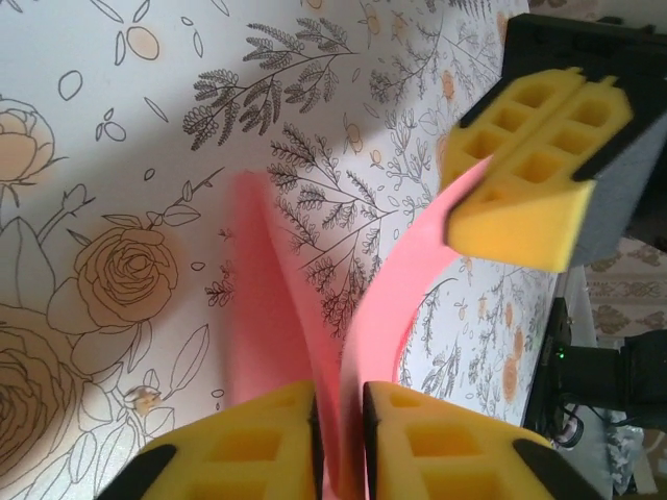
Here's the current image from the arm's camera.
1. Would you say the slim salmon-pink paper plane is left or right of the gripper?
left
